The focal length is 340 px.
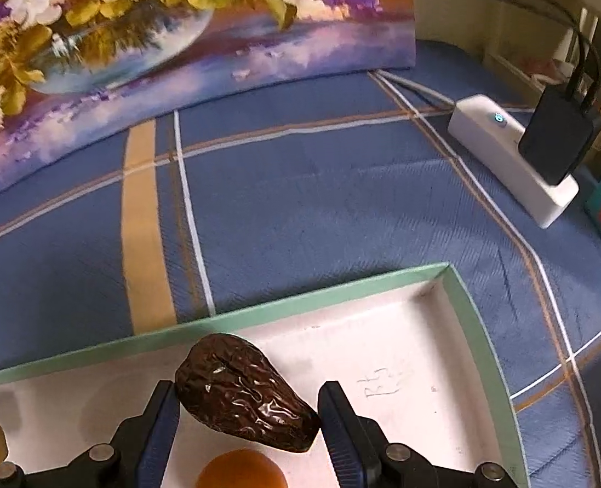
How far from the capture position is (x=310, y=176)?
0.21m

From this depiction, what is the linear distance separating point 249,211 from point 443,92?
24.0 centimetres

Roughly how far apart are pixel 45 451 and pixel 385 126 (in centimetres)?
32.1

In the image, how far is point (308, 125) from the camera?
25.0 centimetres

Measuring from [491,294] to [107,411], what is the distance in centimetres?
21.8

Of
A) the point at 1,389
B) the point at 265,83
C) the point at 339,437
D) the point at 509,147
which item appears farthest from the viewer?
the point at 265,83

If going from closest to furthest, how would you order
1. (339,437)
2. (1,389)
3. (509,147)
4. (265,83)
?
(339,437) → (1,389) → (509,147) → (265,83)

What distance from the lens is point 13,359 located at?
145 mm

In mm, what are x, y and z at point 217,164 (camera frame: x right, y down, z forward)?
(-55, -56, 224)

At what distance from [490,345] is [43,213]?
0.31 m

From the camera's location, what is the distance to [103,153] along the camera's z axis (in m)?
0.25

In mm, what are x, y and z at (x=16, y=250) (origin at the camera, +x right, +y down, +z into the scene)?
(-218, -6, 193)

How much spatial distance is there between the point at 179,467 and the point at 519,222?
0.839 ft

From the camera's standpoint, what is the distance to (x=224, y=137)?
24.3cm

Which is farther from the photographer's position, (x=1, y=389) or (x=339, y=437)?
(x=1, y=389)

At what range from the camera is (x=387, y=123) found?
0.831 feet

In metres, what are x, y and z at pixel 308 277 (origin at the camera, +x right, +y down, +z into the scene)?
(0.004, 0.017, 0.173)

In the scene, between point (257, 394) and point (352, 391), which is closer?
point (257, 394)

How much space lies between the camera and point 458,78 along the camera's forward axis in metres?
0.31

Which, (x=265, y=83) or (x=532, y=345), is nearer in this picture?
(x=532, y=345)

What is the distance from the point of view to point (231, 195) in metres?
0.21

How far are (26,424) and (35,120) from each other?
0.841 ft

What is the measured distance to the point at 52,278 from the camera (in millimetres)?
176
